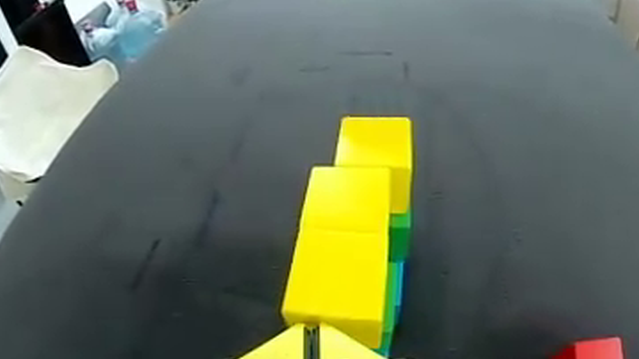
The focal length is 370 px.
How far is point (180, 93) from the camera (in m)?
0.368
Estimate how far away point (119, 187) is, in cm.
28.6
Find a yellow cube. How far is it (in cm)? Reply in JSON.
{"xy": [370, 141], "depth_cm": 15.3}
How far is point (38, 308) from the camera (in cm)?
21.5
